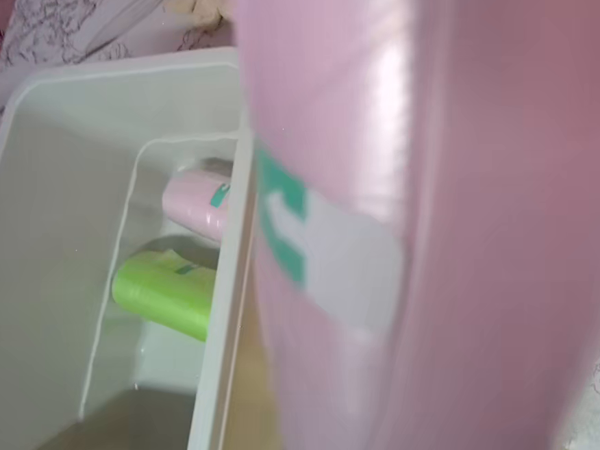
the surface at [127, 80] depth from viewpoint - 34 cm
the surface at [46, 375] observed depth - 40 cm
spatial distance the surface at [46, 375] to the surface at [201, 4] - 35 cm
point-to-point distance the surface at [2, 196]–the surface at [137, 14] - 29 cm
